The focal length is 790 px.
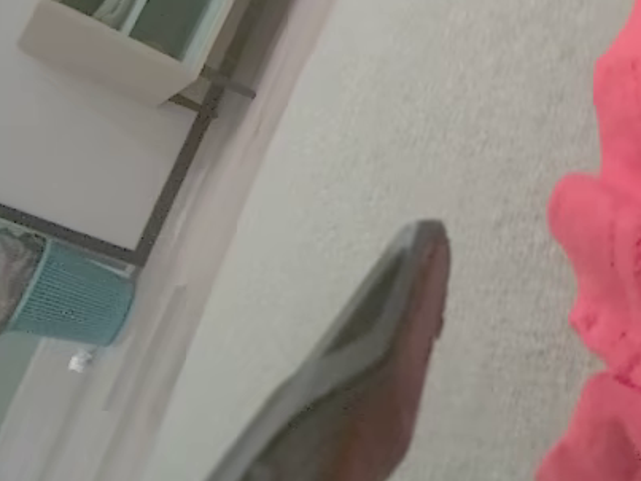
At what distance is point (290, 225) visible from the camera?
0.39 metres

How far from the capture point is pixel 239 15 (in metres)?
2.26

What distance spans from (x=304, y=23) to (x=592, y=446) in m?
2.04

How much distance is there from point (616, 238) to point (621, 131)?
0.02 meters

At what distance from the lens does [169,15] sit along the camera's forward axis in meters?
2.16

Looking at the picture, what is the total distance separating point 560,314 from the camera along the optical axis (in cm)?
17.9

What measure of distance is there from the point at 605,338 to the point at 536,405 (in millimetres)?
62

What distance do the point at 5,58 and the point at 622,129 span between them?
90.82 inches

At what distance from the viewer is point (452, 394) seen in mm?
213

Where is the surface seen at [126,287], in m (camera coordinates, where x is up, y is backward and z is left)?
(-0.112, -2.247, 0.457)

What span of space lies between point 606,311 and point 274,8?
7.862 feet

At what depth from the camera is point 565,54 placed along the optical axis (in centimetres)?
21.3

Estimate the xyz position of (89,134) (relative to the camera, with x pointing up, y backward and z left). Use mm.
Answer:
(279, -2305, 564)

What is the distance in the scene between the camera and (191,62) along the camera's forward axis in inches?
85.61

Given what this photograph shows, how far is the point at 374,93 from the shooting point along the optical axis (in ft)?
1.17

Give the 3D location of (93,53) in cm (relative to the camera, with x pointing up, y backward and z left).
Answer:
(46.4, -217.4, 53.2)

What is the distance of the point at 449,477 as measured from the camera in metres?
0.20
